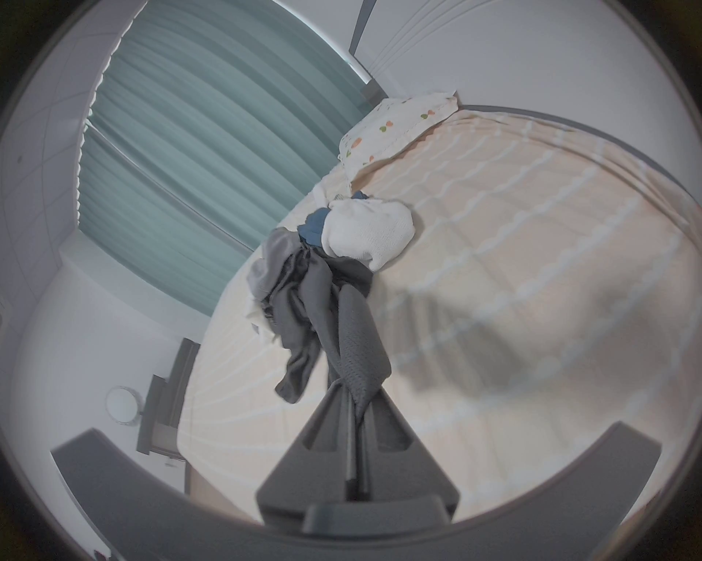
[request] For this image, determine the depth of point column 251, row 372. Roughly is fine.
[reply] around 44 cm
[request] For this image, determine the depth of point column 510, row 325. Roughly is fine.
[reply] around 14 cm
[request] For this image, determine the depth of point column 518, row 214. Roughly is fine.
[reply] around 18 cm
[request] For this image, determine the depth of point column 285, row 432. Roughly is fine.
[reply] around 26 cm
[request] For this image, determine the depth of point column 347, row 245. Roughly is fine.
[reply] around 29 cm
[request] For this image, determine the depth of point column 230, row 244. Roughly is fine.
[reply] around 171 cm
